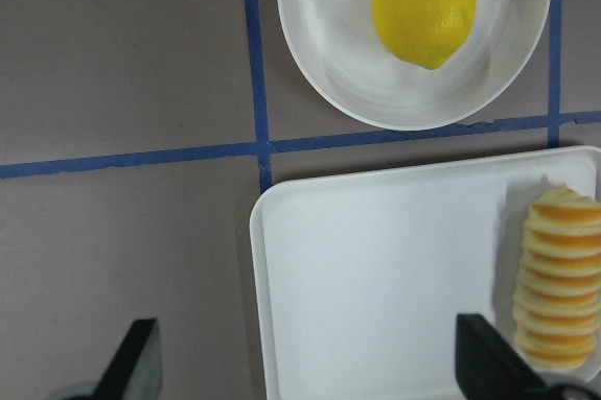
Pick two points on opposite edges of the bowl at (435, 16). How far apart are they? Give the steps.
Physical size ~ 19.2 cm
Opposite edges: (280, 16), (546, 16)
Size in the image = 546 - 280 = 266 px
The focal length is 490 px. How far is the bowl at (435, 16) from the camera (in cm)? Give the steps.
Depth = focal length * physical size / size in the image = 490 * 19.2 / 266 = 35.4 cm
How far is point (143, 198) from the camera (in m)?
0.37
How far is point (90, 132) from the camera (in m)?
0.36
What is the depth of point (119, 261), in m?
0.38
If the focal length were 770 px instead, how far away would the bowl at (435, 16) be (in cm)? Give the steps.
Depth = focal length * physical size / size in the image = 770 * 19.2 / 266 = 55.6 cm
